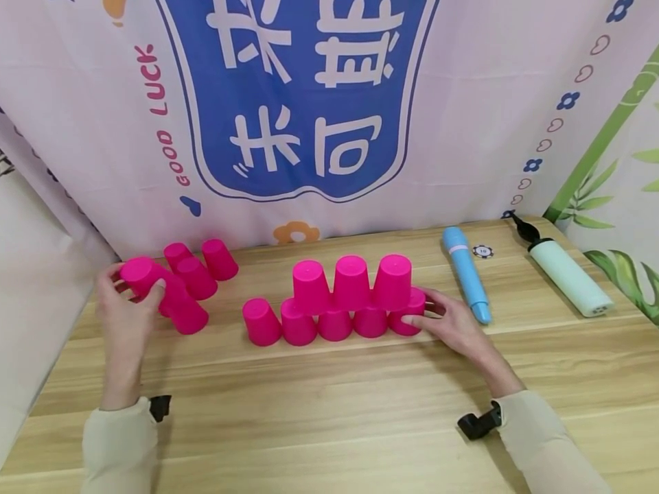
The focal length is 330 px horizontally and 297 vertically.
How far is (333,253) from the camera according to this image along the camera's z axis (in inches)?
28.45

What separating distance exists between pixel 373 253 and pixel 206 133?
41.4cm

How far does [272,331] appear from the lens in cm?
54.6

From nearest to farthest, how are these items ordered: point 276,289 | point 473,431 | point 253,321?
point 473,431 < point 253,321 < point 276,289

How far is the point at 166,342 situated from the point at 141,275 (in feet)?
0.710

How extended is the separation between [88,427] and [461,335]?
1.528 feet

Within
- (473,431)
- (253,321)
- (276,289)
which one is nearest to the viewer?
(473,431)

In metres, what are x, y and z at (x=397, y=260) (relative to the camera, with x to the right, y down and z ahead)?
(0.095, 0.021, 0.470)

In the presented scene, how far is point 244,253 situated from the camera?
0.745 m

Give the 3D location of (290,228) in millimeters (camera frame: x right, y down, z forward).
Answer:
(-85, -46, 722)

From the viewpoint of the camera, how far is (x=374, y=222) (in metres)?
0.756

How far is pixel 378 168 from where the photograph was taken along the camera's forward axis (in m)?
0.643

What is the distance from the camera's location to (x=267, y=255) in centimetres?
72.6

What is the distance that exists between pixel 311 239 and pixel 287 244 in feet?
0.185

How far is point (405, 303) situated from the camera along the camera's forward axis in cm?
51.1

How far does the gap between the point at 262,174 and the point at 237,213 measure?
11.5 centimetres

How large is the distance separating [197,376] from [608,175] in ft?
2.659

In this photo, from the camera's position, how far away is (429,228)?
777mm

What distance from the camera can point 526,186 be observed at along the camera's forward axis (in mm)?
718

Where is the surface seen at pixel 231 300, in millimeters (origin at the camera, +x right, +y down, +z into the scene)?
(-190, 115, 631)

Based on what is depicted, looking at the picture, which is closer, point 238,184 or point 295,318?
point 295,318

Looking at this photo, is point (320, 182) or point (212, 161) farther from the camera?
point (320, 182)

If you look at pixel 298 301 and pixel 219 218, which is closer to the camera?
pixel 298 301
